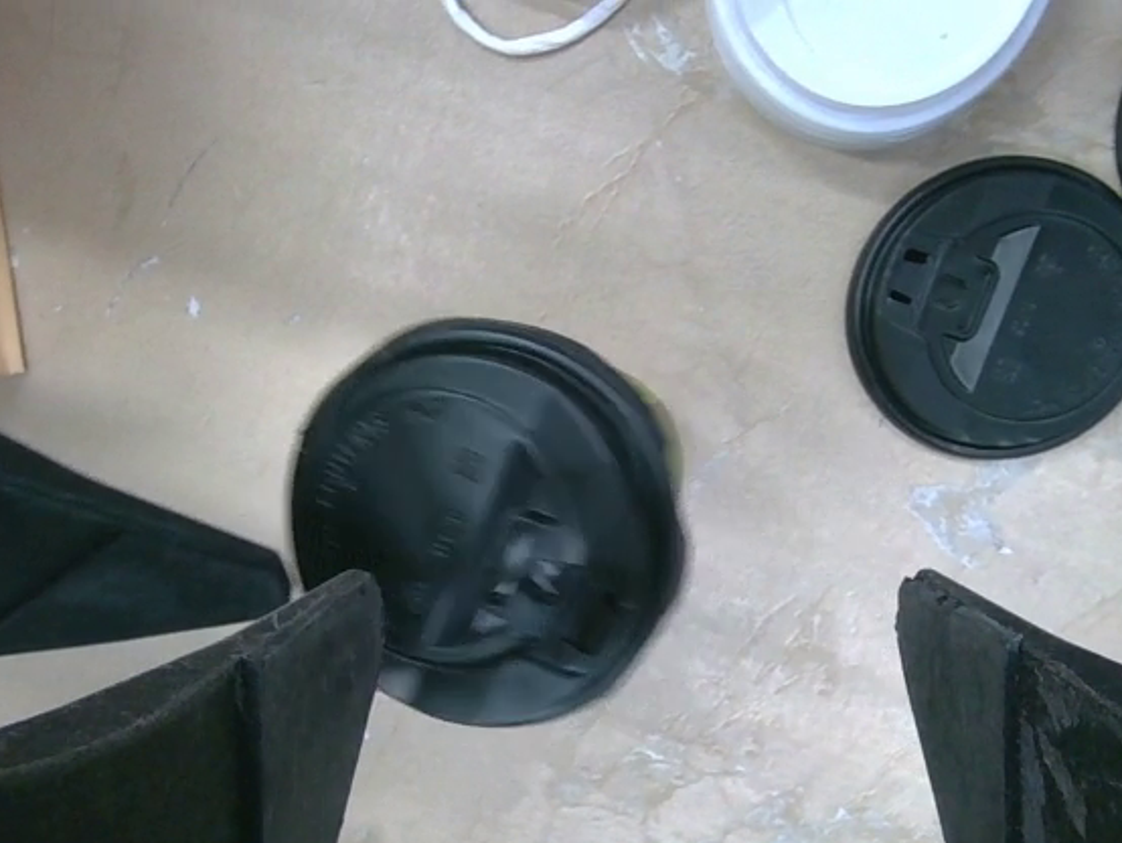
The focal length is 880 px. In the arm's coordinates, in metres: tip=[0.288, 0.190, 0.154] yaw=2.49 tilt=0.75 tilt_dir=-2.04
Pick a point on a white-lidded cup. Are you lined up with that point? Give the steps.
White-lidded cup: at (855, 69)
Spot straight below the gripper: (655, 563)
Offset right in the image ~ 0.039 m
Offset up in the image ~ 0.110 m
Image right, in the arm's axes = (cos(yaw), sin(yaw)) = (cos(2.49), sin(2.49)) = (-0.795, 0.606)
Image up, in the arm's axes = (-sin(yaw), cos(yaw)) = (-0.606, -0.795)
Move = offset right * image right + offset up * image up = 0.039 * (-0.795, 0.606) + 0.110 * (-0.606, -0.795) = (-0.098, -0.064) m
New position = tip + move = (0.288, 0.190) + (-0.098, -0.064) = (0.190, 0.126) m
Length of the move = sqrt((-0.098)**2 + (-0.064)**2) = 0.117 m
Lined up (within 0.02 m)? 0.117 >= 0.02, so no
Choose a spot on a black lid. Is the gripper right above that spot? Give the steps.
Black lid: at (1005, 280)
Spot straight below the gripper: (655, 563)
Offset right in the image ~ 0.084 m
Offset up in the image ~ 0.059 m
Image right, in the arm's axes = (cos(yaw), sin(yaw)) = (cos(2.49), sin(2.49)) = (-0.795, 0.606)
Image up, in the arm's axes = (-sin(yaw), cos(yaw)) = (-0.606, -0.795)
Move = offset right * image right + offset up * image up = 0.084 * (-0.795, 0.606) + 0.059 * (-0.606, -0.795) = (-0.103, 0.004) m
New position = tip + move = (0.288, 0.190) + (-0.103, 0.004) = (0.185, 0.194) m
Length of the move = sqrt((-0.103)**2 + 0.004**2) = 0.103 m
Lined up (within 0.02 m)? 0.103 >= 0.02, so no
